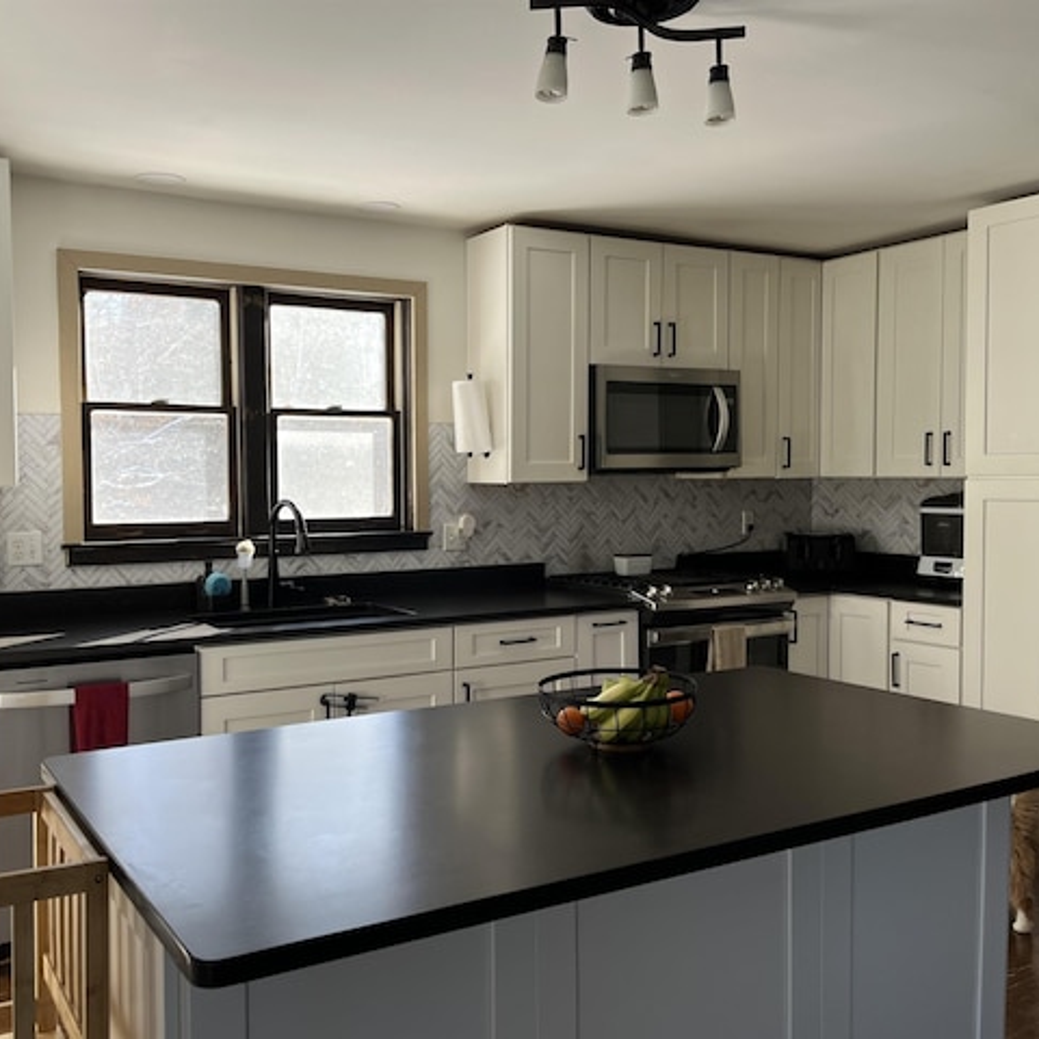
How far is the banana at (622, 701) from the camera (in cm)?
183.7
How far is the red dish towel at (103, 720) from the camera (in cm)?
295.1
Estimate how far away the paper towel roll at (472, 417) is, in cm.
407.4
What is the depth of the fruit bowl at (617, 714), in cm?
183.7
